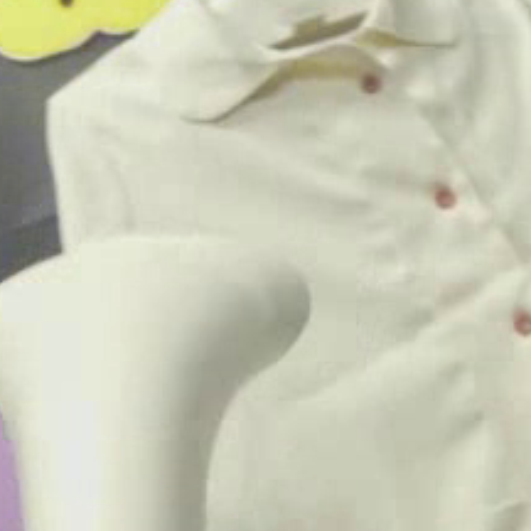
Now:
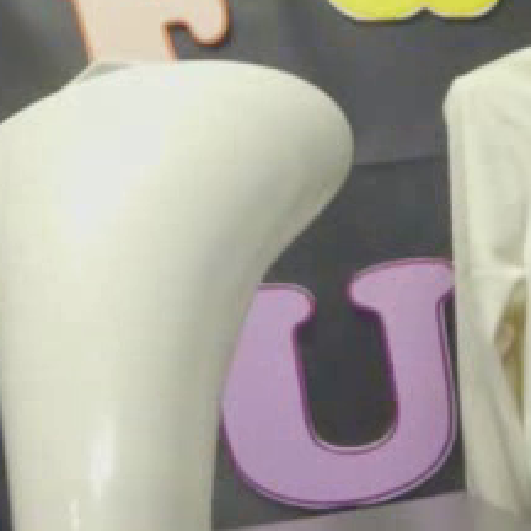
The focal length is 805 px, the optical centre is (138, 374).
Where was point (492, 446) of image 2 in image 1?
hidden
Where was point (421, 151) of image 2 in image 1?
hidden
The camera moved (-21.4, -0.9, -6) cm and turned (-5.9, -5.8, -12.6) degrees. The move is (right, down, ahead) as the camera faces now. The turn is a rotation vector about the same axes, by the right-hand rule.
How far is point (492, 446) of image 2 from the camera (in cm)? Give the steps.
Match in image 1: hidden, so can't triangulate
Depth by eye ≈ 57.3 cm
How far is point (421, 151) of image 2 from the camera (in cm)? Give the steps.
Match in image 1: hidden, so can't triangulate
Depth by eye ≈ 86.6 cm
